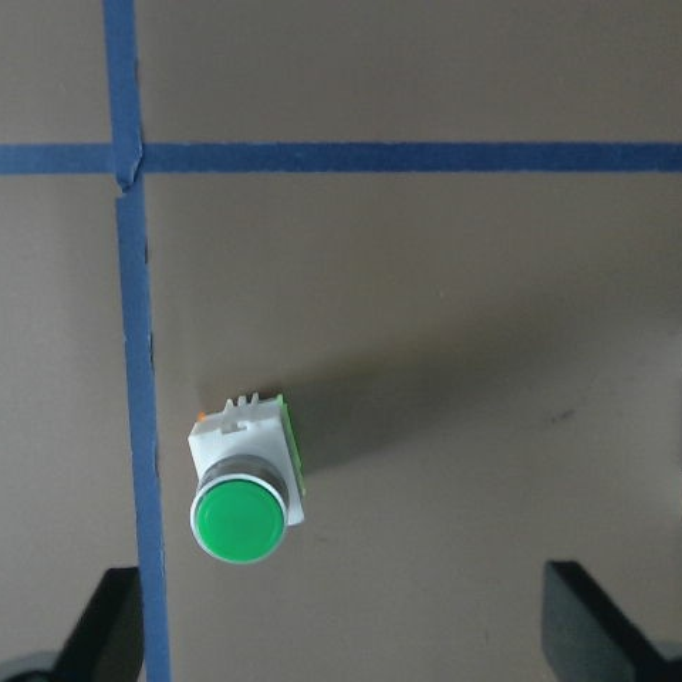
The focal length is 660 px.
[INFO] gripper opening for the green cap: 2.4 cm.
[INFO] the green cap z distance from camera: 17.8 cm.
